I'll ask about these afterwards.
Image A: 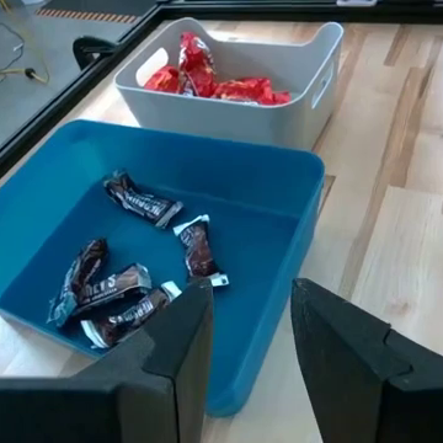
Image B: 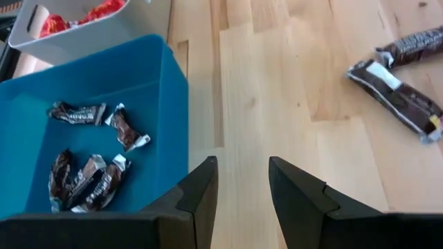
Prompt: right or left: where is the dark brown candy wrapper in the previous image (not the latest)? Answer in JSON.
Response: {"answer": "left"}

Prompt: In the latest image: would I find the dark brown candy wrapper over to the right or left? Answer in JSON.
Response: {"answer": "right"}

